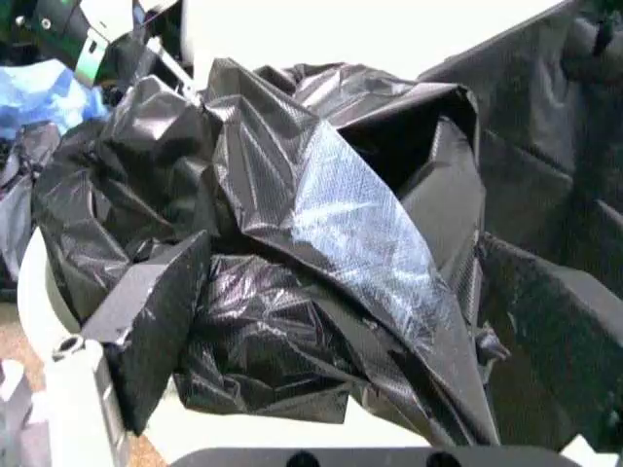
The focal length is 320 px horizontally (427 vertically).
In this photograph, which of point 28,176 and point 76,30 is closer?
point 76,30

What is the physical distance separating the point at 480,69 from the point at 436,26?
98 millimetres

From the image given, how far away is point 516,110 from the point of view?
12.97 inches

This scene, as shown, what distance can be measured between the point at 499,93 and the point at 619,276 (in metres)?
0.168

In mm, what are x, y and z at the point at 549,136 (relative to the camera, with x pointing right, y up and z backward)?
(244, 76, -316)

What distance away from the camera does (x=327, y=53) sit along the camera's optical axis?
0.534 metres

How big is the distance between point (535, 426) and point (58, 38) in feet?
1.664

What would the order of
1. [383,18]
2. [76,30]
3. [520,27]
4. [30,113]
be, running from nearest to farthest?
[76,30] → [520,27] → [383,18] → [30,113]

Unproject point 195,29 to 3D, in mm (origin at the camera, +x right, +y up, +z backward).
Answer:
(-285, 392, -795)

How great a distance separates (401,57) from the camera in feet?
1.468

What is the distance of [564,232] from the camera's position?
0.310 m

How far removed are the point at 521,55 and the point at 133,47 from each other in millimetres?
363

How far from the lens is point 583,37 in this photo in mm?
287

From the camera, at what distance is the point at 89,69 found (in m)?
0.238

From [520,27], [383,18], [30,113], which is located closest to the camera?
[520,27]

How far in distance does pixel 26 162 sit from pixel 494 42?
69.5 centimetres

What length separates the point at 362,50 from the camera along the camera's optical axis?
48.7 cm

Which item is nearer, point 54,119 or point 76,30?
point 76,30

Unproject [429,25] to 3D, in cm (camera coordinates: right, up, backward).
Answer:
(16.1, 20.9, -41.5)

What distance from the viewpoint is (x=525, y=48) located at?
319 millimetres

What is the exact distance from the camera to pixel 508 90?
33.1 cm

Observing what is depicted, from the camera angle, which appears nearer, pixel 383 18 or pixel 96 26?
pixel 96 26
